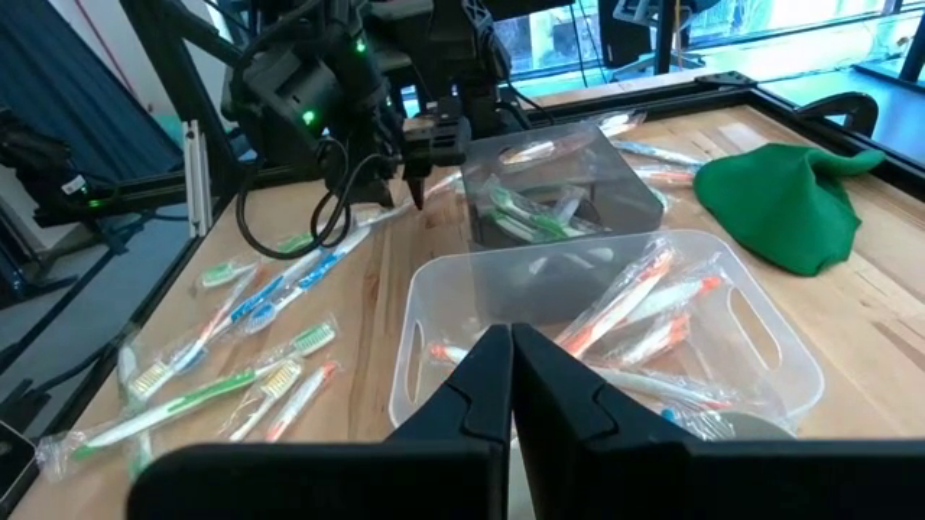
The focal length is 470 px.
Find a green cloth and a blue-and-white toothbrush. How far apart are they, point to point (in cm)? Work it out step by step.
Green cloth: at (772, 194), depth ≈ 40.4 cm
Blue-and-white toothbrush: at (265, 315), depth ≈ 41.6 cm
Difference in the image plane ≈ 45.9 cm
Depth difference = 41.6 − 40.4 = 1.2 cm
Total distance = √(difference in the image plane² + depth difference²) = √(45.9² + 1.2²) = 45.9 cm
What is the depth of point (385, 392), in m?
0.333
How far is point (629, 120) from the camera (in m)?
0.639
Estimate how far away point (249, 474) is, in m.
0.034
